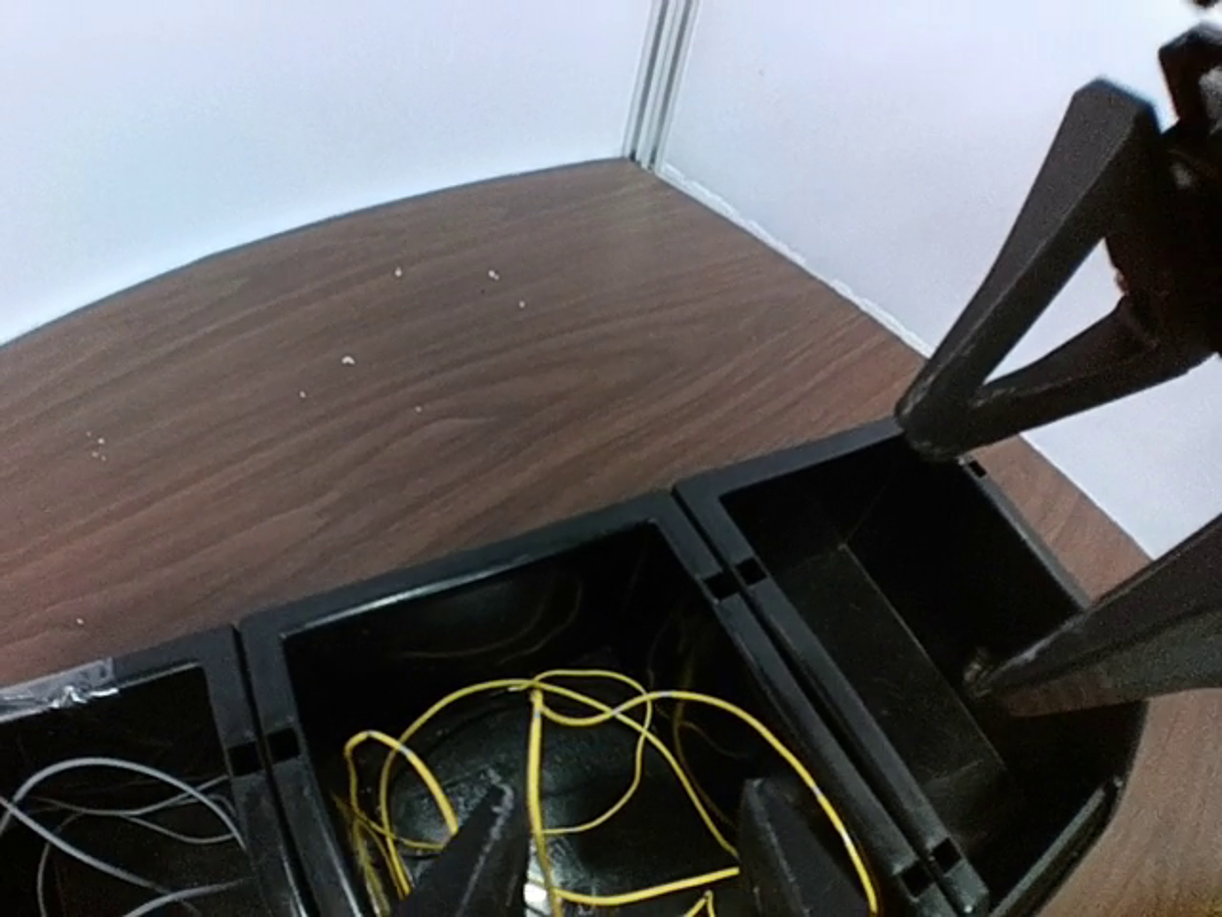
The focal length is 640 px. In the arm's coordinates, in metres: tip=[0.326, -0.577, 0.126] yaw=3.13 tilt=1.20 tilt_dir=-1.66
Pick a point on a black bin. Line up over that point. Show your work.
Black bin: pixel (892, 572)
Going straight down, the gripper lands at: (567, 888)
Offset right in the picture ~ 0.130 m
Offset up in the picture ~ 0.124 m
Picture right, in the arm's axes = (cos(yaw), sin(yaw)) = (cos(3.13), sin(3.13)) = (-1.000, 0.012)
Picture up, in the arm's axes = (-sin(yaw), cos(yaw)) = (-0.012, -1.000)
Move = offset right * picture right + offset up * picture up = 0.130 * (-1.000, 0.012) + 0.124 * (-0.012, -1.000) = (-0.131, -0.122) m
Goal = tip + move = (0.326, -0.577) + (-0.131, -0.122) = (0.195, -0.699) m
Distance to move = sqrt((-0.131)**2 + (-0.122)**2) = 0.179 m
Lined up before moving (within 0.02 m)? 0.179 >= 0.02, so no
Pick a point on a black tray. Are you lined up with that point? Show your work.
Black tray: pixel (617, 587)
Going straight down, the gripper lands at: (567, 888)
Offset right in the picture ~ 0.006 m
Offset up in the picture ~ 0.083 m
Picture right, in the arm's axes = (cos(yaw), sin(yaw)) = (cos(3.13), sin(3.13)) = (-1.000, 0.012)
Picture up, in the arm's axes = (-sin(yaw), cos(yaw)) = (-0.012, -1.000)
Move = offset right * picture right + offset up * picture up = 0.006 * (-1.000, 0.012) + 0.083 * (-0.012, -1.000) = (-0.007, -0.083) m
Goal = tip + move = (0.326, -0.577) + (-0.007, -0.083) = (0.319, -0.660) m
Distance to move = sqrt((-0.007)**2 + (-0.083)**2) = 0.083 m
Lined up (within 0.02 m)? 0.083 >= 0.02, so no
